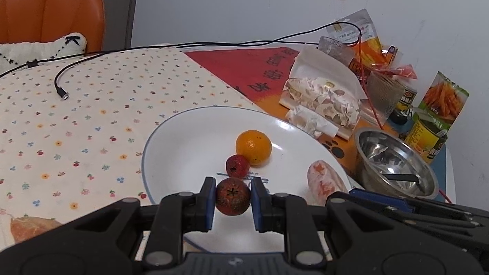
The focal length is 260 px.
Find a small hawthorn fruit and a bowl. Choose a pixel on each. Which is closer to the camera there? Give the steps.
Small hawthorn fruit: pixel (237, 165), depth ≈ 25.1 cm
Bowl: pixel (395, 165), depth ≈ 33.6 cm
Depths: 25.1 < 33.6
Closer to the camera: small hawthorn fruit
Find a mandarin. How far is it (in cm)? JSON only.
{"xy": [253, 146], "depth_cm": 26.8}
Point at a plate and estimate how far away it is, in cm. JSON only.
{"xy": [174, 154], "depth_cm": 24.7}
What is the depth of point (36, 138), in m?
0.23
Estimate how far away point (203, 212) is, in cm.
10.0
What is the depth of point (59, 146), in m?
0.23
